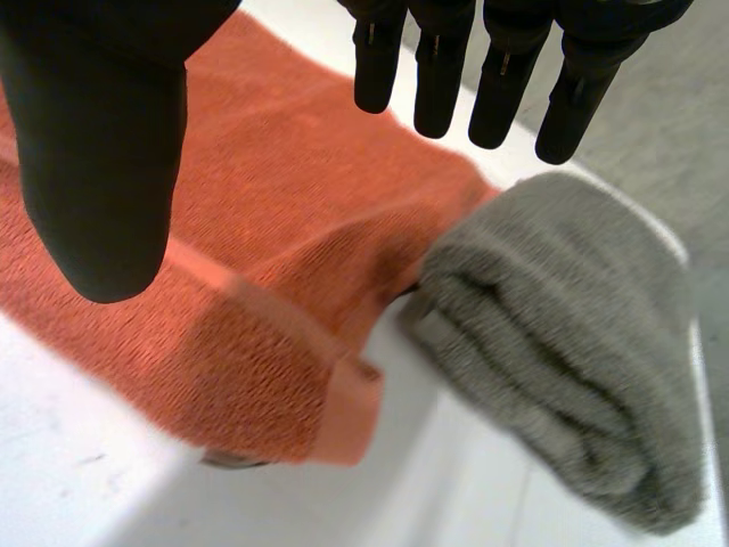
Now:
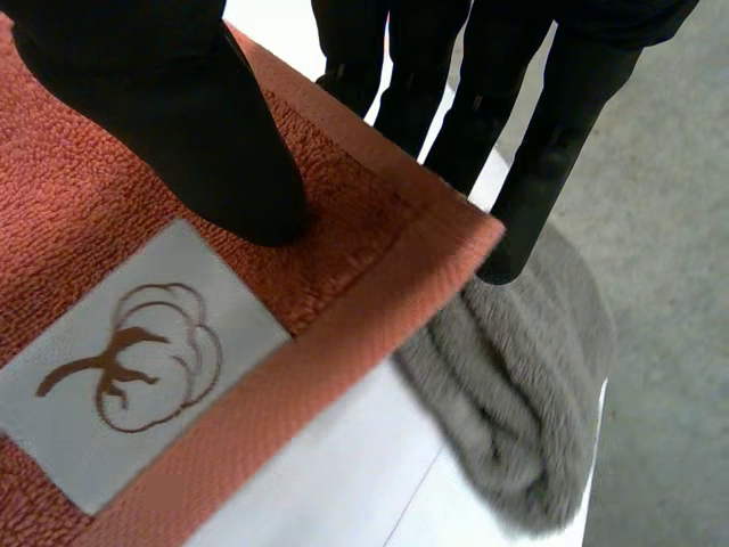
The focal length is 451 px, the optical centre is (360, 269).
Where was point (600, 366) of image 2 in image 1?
[682, 313]
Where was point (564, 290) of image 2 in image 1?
[613, 251]
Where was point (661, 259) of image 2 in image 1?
[717, 164]
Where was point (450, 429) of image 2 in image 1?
[533, 441]
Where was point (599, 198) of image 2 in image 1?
[626, 123]
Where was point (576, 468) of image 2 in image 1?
[686, 455]
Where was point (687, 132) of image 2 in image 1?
[704, 20]
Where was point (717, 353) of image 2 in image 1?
out of view
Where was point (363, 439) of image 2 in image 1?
[444, 482]
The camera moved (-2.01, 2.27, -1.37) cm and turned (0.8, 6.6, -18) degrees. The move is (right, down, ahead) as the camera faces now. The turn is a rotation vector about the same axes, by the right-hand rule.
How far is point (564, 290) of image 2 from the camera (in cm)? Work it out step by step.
Match in image 1: (613, 251)
Lens distortion: small
Without the rotation = (613, 251) rotated by (-0.8, -6.6, 18) degrees = (542, 325)
Parallax in y = 325 - 290 = 35 px
Pixels from centre = 325 - 269 = 56 px
Depth = (focal length * move down - pixels from centre * move ahead) / parallax = (451 * 2.27 - 56 * (-1.37)) / 35 = (1023.77 - (-76.72)) / 35 = 1100.49 / 35 = 31.4 cm
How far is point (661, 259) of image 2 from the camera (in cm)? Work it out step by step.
Match in image 1: (717, 164)
Lens distortion: small
Without the rotation = (717, 164) rotated by (-0.8, -6.6, 18) degrees = (652, 277)
Parallax in y = 277 - 259 = 18 px
Pixels from centre = 277 - 269 = 8 px
Depth = (focal length * move down - pixels from centre * move ahead) / parallax = (451 * 2.27 - 8 * (-1.37)) / 18 = (1023.77 - (-10.96)) / 18 = 1034.73 / 18 = 57.5 cm
